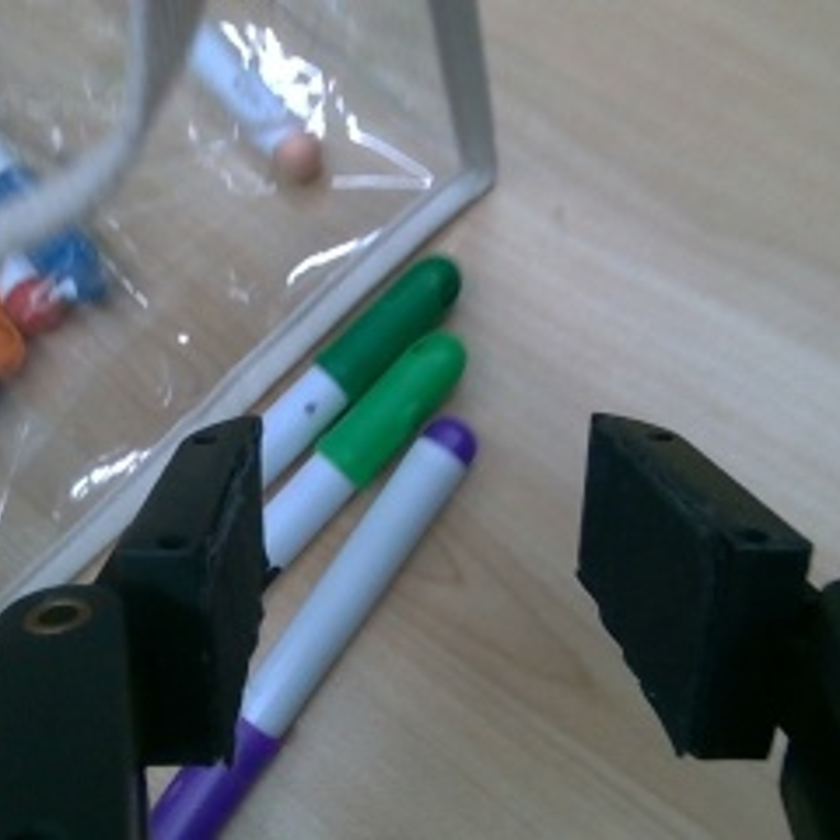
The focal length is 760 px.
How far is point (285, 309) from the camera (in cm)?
22.1
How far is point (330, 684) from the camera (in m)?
0.19
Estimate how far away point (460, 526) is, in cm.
20.0
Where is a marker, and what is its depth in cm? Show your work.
Position in the image: (197, 803)
Opposite edges: (295, 620), (340, 653)
Size in the image = sqrt((340 - 295)^2 + (653 - 620)^2) = 56 px
Actual size: about 1.4 cm
Depth = focal length * actual size / size in the image = 760 * 1.4 / 56 = 19.0 cm
